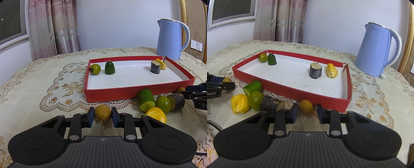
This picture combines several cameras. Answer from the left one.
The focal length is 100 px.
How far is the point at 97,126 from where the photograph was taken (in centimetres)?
15.5

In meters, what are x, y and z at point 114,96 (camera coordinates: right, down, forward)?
(0.024, 0.022, 0.195)

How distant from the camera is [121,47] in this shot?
1.177 meters

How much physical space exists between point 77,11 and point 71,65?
3.724ft

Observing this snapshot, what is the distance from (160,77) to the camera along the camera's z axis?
272mm

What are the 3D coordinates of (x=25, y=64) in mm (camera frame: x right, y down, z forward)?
(-770, -210, 720)

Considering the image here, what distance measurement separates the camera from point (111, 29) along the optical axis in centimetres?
108.0

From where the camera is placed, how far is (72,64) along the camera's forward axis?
1.360 ft

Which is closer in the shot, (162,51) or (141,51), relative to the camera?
(162,51)

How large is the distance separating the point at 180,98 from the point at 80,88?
0.242 metres

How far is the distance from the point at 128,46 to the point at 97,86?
1.092 metres

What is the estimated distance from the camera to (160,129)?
62 mm

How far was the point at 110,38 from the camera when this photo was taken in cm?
115.1

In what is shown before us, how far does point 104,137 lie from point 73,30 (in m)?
1.233

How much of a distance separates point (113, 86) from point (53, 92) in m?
0.166

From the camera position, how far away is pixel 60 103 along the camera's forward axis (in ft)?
0.682

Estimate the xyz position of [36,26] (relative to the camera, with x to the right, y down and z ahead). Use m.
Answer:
(-0.599, -0.534, 0.584)

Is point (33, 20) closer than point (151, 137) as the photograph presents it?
No

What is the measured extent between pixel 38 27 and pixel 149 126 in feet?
3.210

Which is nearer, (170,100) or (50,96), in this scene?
(170,100)

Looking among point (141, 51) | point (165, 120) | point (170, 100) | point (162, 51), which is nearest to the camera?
point (165, 120)

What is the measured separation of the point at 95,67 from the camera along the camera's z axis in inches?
11.44

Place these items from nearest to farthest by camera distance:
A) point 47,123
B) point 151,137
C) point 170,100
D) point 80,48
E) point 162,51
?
point 151,137 → point 47,123 → point 170,100 → point 162,51 → point 80,48
